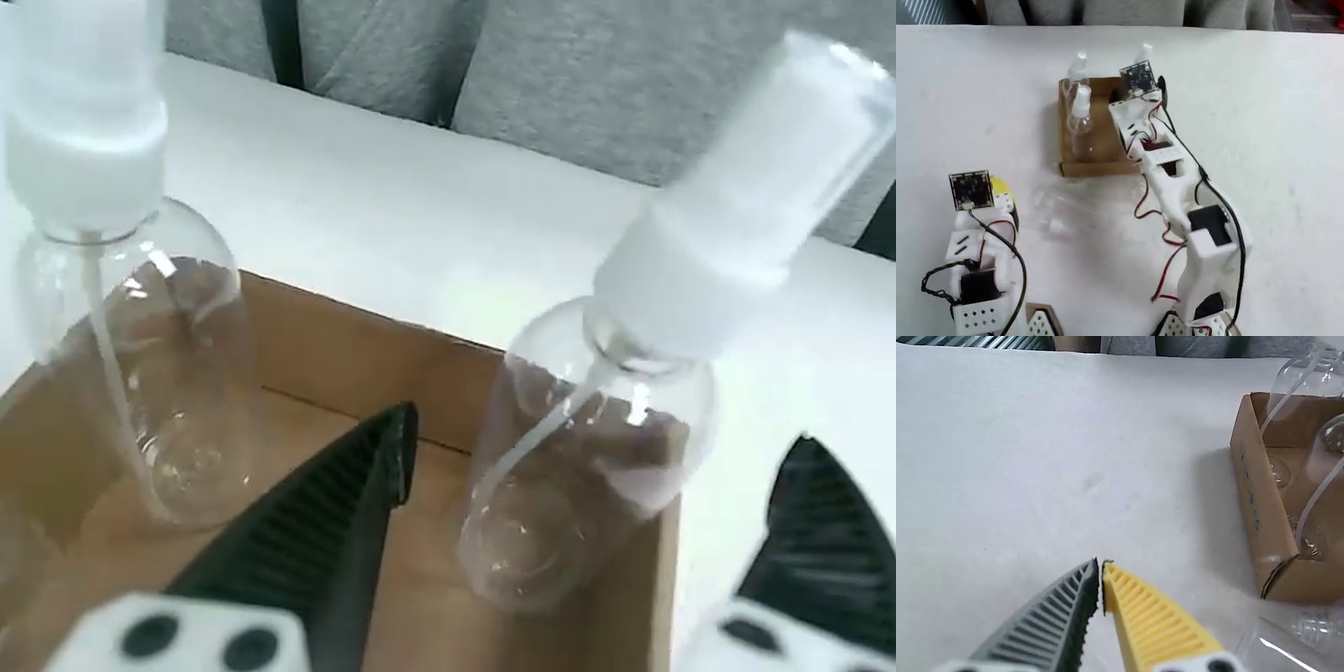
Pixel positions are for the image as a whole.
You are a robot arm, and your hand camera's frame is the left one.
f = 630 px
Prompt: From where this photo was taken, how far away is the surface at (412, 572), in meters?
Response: Close to 0.214m.

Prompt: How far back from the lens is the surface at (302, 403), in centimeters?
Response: 25.1cm.

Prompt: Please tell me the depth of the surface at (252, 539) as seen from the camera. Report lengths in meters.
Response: That's 0.091m.

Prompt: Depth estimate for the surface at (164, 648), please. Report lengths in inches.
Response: 2.7in or so.

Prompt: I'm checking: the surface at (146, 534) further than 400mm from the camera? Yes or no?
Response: no

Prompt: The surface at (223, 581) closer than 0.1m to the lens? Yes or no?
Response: yes

